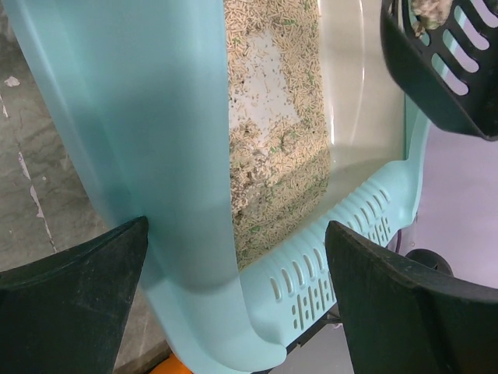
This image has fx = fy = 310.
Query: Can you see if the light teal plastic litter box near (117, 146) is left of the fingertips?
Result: Yes
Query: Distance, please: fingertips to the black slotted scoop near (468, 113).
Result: 136 millimeters
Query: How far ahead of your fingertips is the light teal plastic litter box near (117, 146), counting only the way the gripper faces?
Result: 11 millimeters
